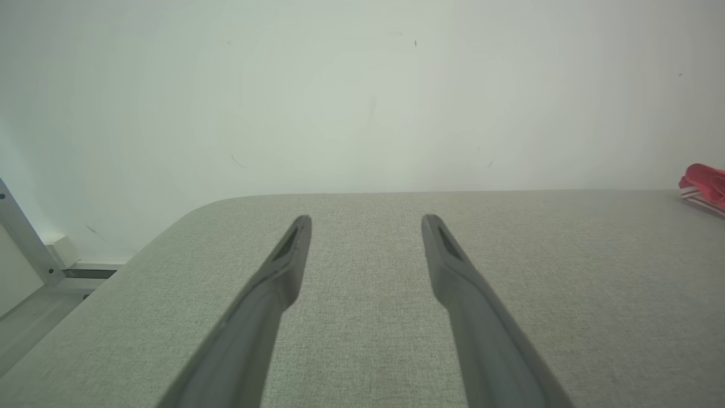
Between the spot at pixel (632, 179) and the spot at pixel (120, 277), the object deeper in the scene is the spot at pixel (632, 179).
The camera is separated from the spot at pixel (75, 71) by 22.4 inches.
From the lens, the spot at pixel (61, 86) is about 23.0 inches away.
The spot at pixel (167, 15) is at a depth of 20.7 inches.
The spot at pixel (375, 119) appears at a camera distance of 24.1 inches.
